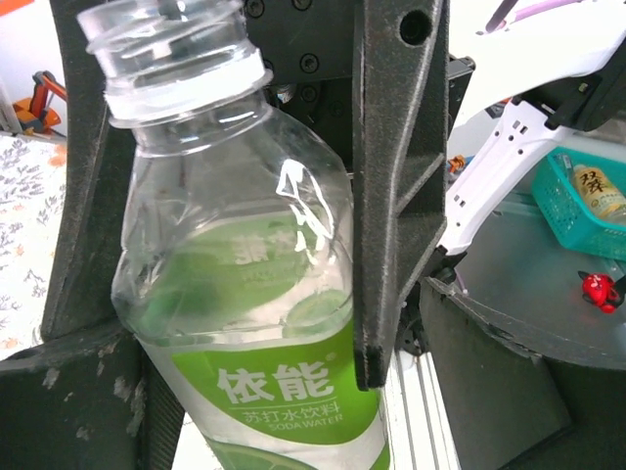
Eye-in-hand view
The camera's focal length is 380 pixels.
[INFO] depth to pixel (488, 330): 9 centimeters
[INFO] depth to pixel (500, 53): 27 centimeters
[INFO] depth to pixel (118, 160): 10 centimeters
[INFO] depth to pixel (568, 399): 6 centimeters
